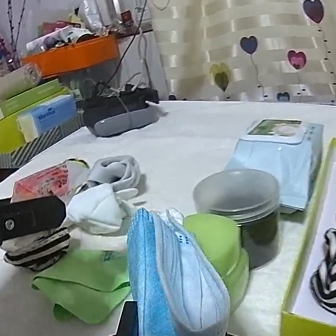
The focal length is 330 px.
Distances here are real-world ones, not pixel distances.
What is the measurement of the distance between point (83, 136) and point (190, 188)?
0.373 m

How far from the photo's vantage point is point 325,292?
0.607 feet

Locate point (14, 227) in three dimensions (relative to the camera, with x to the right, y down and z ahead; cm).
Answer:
(-7.7, 2.7, 15.0)

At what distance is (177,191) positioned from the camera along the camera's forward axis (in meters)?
0.392

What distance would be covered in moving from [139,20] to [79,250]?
860 millimetres

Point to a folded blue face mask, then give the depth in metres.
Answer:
(177,293), 0.087 metres

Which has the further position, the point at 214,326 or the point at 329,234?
the point at 329,234

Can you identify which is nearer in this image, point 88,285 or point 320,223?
point 88,285

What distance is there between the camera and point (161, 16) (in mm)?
750

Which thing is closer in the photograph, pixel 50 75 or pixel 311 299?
pixel 311 299

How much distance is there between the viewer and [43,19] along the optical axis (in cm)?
93.2

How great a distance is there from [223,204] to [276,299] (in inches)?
3.16

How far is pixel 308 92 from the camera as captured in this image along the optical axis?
78.1 centimetres

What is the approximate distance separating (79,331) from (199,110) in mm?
538

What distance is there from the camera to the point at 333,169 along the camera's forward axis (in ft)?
1.197

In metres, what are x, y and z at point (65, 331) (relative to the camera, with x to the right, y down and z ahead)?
(-0.080, 0.124, 0.224)

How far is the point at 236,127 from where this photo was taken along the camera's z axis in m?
0.554

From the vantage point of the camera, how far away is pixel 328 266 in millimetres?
195
